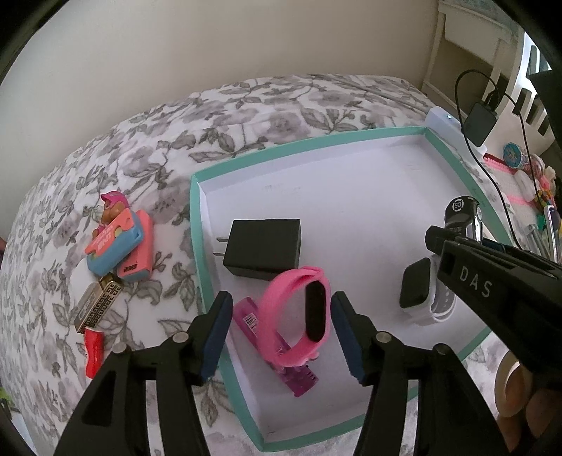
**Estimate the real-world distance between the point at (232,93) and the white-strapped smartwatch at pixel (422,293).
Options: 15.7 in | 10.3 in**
15.7 in

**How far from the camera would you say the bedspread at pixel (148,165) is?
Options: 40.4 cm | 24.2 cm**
24.2 cm

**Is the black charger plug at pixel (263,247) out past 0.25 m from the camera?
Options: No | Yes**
No

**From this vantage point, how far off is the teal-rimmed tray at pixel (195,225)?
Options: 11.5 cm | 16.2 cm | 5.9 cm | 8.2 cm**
16.2 cm

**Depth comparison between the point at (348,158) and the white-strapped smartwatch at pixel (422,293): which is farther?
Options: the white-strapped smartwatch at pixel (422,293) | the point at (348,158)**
the point at (348,158)

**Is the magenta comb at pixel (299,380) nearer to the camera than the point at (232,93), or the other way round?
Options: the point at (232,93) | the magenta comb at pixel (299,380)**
the magenta comb at pixel (299,380)

